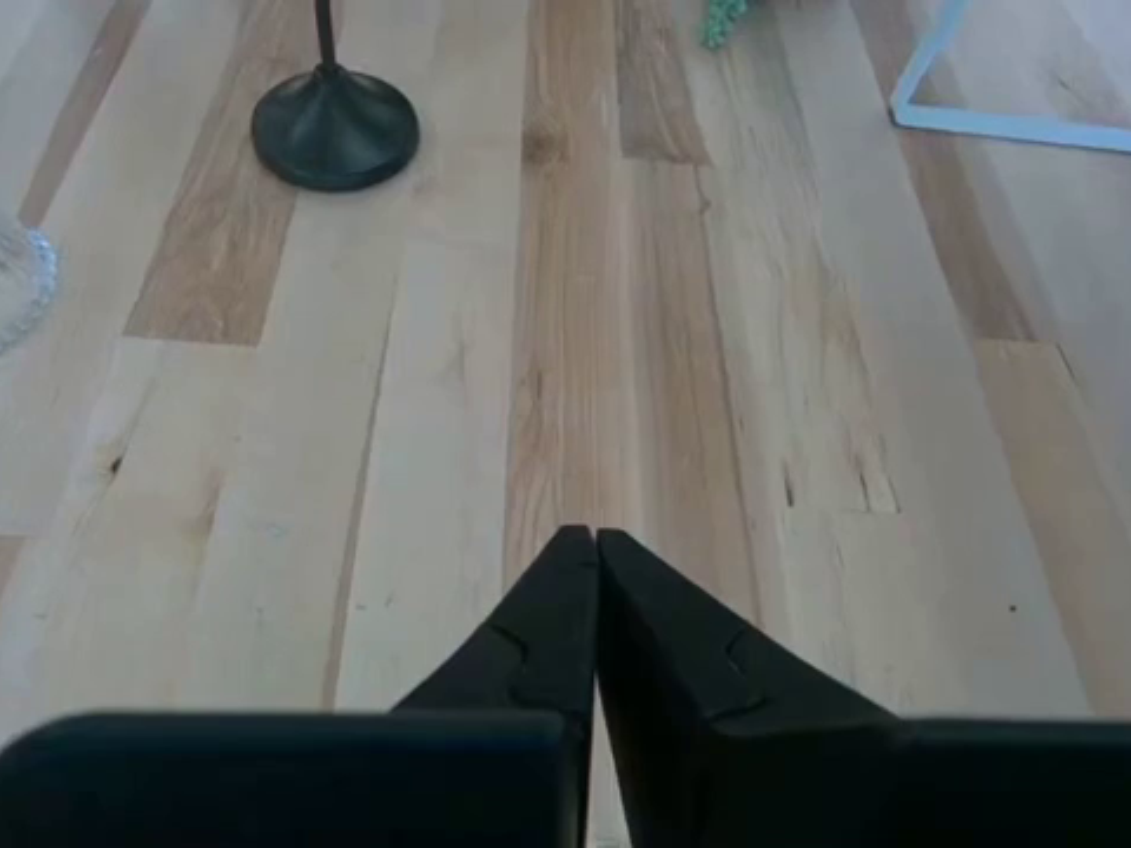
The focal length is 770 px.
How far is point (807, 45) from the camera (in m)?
0.384
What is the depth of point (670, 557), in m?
0.235
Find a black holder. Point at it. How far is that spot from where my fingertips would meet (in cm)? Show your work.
Where the fingertips would meet: pixel (601, 560), depth ≈ 10.9 cm
Black holder: pixel (335, 118), depth ≈ 29.6 cm
Ahead = object depth − fingertip depth = 29.6 − 10.9 = 18.7 cm
Right of the fingertips ≈ -8.5 cm
Down from the fingertips ≈ -13.9 cm
Total distance = √(ahead² + right² + down²) = √(18.7² + (-8.5)² + (-13.9)²) = 24.8 cm
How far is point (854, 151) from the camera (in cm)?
34.4
